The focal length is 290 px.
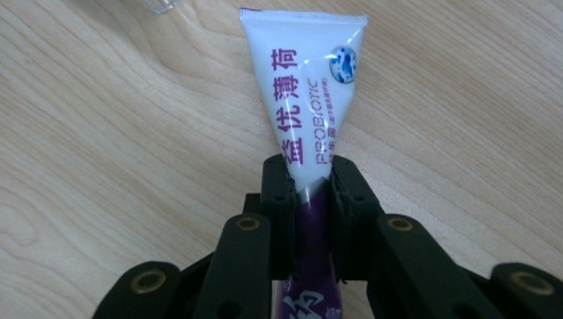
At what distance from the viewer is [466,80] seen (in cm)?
12.7

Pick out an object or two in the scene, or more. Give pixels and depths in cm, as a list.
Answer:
- tube (306, 93): 8.8 cm

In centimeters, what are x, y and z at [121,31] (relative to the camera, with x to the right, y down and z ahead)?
(-7.4, -5.9, 13.2)

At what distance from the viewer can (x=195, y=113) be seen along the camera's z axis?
5.04 inches

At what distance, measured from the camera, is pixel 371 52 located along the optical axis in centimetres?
12.9

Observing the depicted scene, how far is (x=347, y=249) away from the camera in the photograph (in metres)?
0.07

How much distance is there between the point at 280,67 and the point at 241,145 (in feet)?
0.16

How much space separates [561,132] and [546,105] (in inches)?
0.51

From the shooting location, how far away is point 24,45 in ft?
0.43

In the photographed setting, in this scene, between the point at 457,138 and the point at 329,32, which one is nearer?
the point at 329,32

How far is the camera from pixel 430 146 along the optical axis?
0.12 meters

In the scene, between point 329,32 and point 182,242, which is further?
point 182,242

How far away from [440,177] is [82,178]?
156 millimetres

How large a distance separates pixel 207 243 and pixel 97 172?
5.8 cm

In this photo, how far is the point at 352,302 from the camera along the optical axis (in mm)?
108

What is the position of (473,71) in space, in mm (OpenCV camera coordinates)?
(85, -39, 127)

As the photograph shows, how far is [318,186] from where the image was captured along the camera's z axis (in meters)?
0.09
